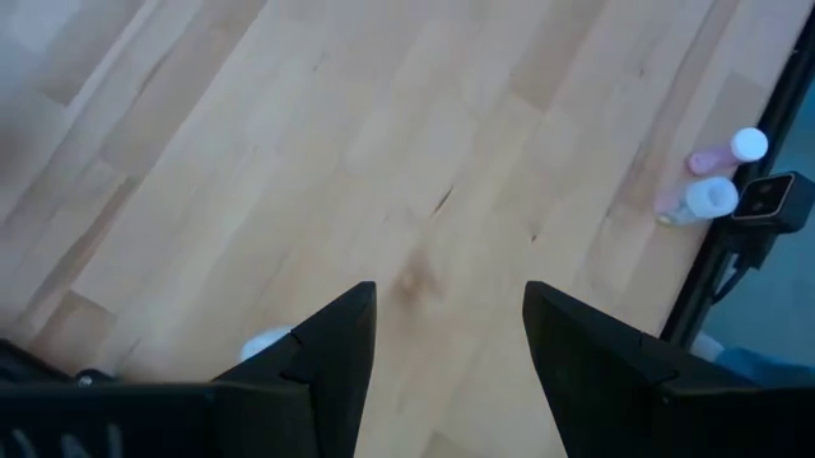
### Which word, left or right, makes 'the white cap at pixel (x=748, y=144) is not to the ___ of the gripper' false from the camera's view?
Right.

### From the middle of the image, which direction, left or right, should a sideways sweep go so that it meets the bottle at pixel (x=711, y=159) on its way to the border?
Right.

